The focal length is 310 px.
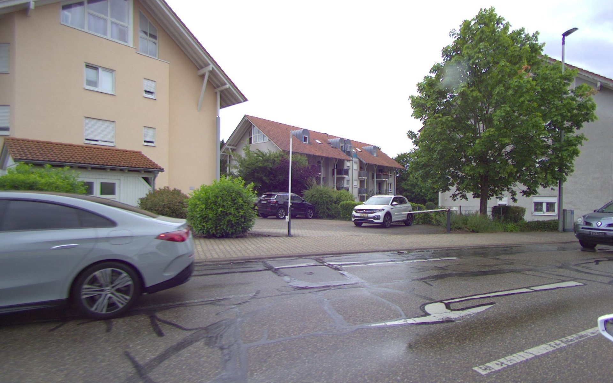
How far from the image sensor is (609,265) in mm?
6998

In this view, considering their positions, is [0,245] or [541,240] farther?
[541,240]

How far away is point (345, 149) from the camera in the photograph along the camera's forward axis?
5055 cm

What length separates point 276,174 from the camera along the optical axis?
2578 centimetres

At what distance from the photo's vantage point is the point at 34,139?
1265 centimetres

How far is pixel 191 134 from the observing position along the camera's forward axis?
2180 centimetres

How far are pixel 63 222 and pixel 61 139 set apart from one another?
15.9 meters

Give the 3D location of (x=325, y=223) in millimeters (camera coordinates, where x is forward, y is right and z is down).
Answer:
(15233, 785, 1372)

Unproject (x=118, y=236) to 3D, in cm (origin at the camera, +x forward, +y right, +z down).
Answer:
(370, -224, 48)

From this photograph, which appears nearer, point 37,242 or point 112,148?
point 37,242

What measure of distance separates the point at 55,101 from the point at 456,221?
19761 millimetres

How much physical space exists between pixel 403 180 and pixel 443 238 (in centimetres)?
5653

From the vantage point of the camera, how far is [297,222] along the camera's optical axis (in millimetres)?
15320

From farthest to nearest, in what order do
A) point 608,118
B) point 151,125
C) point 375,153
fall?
point 375,153, point 608,118, point 151,125

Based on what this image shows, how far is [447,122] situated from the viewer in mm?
13857

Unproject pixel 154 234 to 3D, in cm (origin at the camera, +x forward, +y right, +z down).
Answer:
(389, -191, 48)

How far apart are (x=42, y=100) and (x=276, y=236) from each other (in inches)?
560

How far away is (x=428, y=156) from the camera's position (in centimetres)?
1495

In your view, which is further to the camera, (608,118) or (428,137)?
(608,118)

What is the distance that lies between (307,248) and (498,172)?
32.9 ft

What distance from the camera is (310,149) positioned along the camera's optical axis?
42101mm

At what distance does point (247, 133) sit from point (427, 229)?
35.9 m

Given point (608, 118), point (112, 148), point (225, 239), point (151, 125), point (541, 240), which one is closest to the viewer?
point (225, 239)
